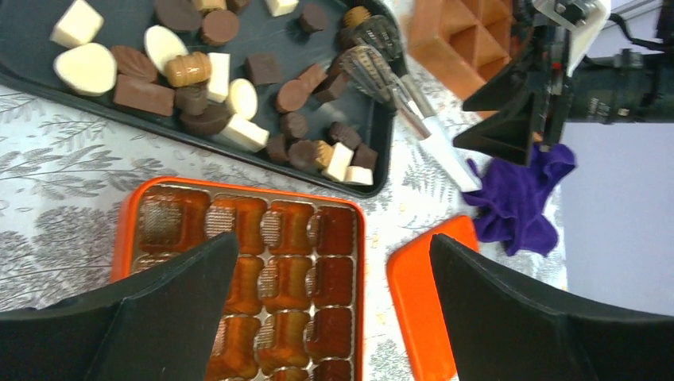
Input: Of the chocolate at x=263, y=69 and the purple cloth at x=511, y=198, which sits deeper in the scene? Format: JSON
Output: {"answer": "purple cloth"}
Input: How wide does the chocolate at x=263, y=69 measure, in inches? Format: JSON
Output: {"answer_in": 1.2}
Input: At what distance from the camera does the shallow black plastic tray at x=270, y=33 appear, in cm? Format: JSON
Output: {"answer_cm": 33.0}
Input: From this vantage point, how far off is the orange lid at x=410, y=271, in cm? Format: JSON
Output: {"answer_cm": 40.5}
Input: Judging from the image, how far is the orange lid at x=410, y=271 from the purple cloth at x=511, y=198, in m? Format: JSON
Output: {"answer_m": 0.251}
